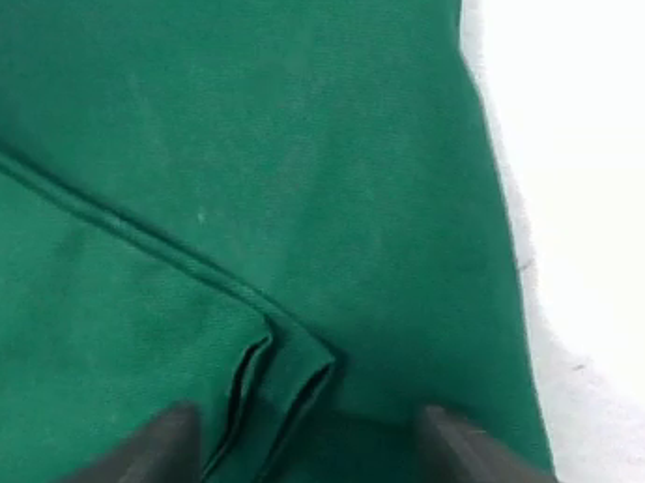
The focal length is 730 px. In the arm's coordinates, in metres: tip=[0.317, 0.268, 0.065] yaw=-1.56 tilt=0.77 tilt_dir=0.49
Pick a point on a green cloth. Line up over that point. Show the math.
Green cloth: pixel (92, 148)
Going straight down, the gripper lands at: (329, 399)
Gap right in the image ≈ -0.064 m
Gap up in the image ≈ 0.057 m
Image right, in the arm's axes = (cos(yaw), sin(yaw)) = (cos(-1.56), sin(-1.56)) = (0.011, -1.000)
Image up, in the arm's axes = (-sin(yaw), cos(yaw)) = (1.000, 0.011)
Move = gap right · image right + gap up · image up = -0.064 · (0.011, -1.000) + 0.057 · (1.000, 0.011) = (0.056, 0.065) m
New position = tip + move = (0.317, 0.268) + (0.056, 0.065) = (0.373, 0.333) m
Distance to move = √(0.056² + 0.065²) = 0.086 m
Already lined up (within 0.02 m)? 0.086 ≥ 0.02, so no
